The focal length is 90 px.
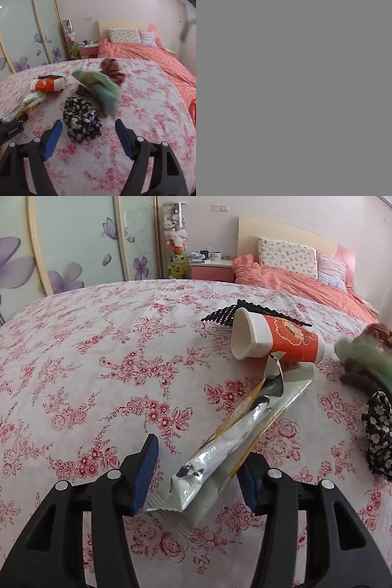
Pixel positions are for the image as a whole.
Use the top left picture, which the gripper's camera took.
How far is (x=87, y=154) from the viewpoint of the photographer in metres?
0.13

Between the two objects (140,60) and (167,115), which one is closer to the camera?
(167,115)

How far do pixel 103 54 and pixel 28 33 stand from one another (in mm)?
1175

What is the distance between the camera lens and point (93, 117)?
134 mm

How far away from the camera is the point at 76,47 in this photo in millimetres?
1836

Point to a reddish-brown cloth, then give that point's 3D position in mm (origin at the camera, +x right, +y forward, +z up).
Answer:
(112,69), at (35, 212, 67)

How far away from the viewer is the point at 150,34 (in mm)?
1485

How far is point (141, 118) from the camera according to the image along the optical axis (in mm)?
171

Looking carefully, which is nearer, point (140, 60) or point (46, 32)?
point (140, 60)

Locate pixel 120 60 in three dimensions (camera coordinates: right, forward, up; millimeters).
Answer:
(102, 377, 163)

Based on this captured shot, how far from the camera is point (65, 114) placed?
0.14 metres

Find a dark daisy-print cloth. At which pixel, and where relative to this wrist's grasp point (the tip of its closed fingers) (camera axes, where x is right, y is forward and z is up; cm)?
(82,120), offset (-1.0, -0.3, 0.5)

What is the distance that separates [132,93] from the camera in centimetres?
22.5

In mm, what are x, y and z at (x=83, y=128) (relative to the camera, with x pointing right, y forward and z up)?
(-20, 126, -44)

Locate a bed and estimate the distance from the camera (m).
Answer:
[142,51], 1.283 m

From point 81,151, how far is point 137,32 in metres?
2.21

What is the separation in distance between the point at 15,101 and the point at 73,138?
0.30 meters

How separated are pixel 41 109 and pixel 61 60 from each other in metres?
1.97

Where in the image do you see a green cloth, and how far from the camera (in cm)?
(100, 86), 17.5 cm

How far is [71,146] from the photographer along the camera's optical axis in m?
0.14
